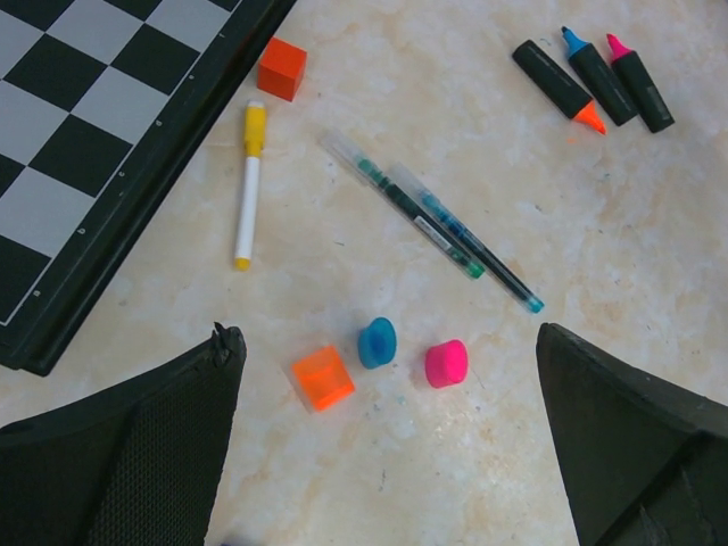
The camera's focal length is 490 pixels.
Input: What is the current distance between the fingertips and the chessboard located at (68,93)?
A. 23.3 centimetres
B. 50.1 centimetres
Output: A
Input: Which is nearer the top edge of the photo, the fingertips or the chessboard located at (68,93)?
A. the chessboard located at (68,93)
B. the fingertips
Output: A
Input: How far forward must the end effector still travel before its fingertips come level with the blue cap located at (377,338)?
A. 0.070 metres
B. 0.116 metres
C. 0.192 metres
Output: A
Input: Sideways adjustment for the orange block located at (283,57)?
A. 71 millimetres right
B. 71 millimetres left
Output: B
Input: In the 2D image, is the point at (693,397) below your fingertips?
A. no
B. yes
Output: B
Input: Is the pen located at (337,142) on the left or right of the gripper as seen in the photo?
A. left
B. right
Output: A
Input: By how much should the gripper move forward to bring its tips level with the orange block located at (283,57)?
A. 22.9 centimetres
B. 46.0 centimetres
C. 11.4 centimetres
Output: A
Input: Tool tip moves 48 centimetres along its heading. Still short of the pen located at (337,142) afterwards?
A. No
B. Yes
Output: A
